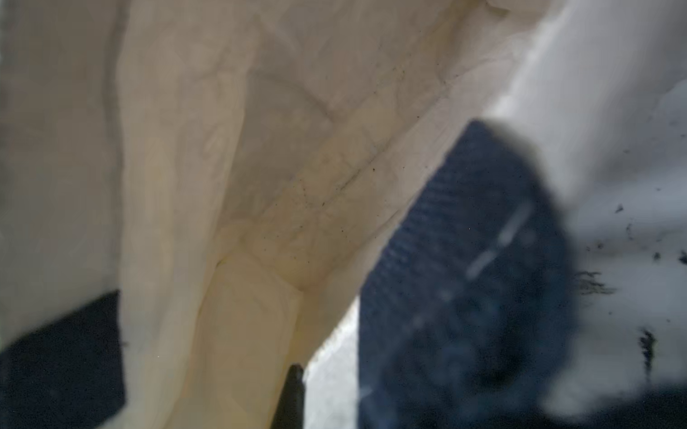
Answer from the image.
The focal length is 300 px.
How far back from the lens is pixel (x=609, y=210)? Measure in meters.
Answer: 0.17m.
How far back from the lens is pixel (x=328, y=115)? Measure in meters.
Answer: 0.22m.
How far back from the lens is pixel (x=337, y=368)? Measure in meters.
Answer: 0.08m.
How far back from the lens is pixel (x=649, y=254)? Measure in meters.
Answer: 0.16m.
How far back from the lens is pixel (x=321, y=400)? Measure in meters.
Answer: 0.07m.
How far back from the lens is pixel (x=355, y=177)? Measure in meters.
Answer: 0.26m.
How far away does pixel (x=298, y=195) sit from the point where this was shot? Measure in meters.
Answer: 0.25m.
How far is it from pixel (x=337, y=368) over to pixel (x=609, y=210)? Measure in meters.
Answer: 0.17m.
